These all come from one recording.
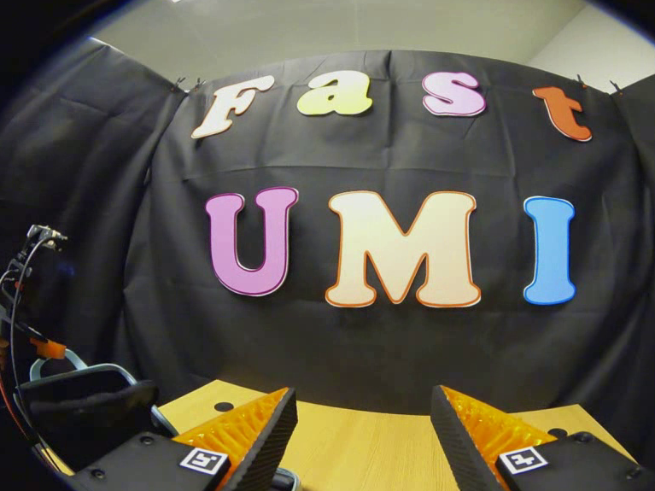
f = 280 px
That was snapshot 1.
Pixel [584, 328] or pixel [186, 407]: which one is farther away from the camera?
pixel [186, 407]
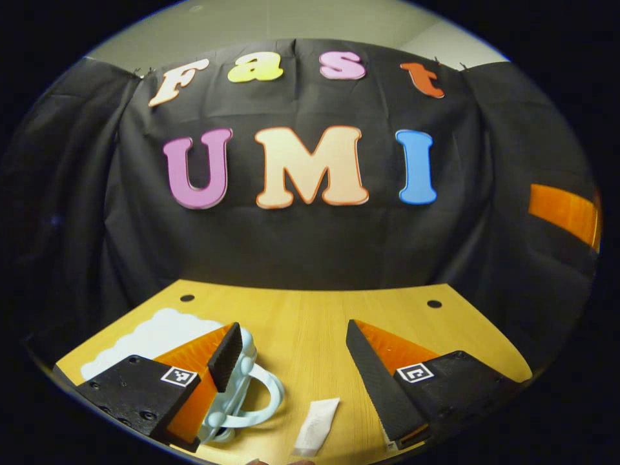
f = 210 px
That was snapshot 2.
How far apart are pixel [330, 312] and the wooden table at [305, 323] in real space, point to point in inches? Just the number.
4
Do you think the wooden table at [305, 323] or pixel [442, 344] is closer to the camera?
pixel [442, 344]
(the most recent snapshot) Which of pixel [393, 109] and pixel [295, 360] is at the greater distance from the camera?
pixel [393, 109]
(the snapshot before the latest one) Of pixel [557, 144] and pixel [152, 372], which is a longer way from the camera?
pixel [152, 372]
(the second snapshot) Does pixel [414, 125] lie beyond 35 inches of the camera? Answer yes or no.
No.
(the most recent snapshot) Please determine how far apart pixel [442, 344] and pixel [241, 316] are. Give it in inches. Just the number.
22
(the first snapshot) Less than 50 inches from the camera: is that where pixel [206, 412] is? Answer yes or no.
Yes.
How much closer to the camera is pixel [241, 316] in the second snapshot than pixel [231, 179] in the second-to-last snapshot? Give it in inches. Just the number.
12
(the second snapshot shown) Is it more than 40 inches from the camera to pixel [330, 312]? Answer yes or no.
No.
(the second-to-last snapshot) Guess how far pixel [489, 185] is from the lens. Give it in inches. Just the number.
25
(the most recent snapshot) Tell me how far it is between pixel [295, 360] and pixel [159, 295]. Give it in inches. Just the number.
23
